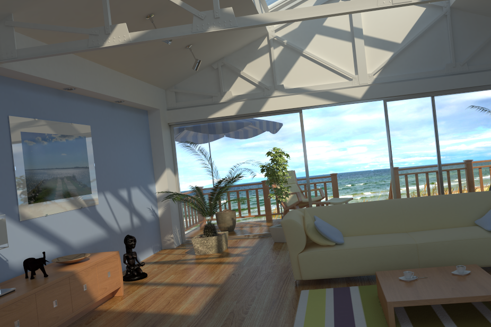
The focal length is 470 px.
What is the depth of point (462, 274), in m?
3.54
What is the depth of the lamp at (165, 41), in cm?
502.4
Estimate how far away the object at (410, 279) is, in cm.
354.9
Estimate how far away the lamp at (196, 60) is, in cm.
641.2
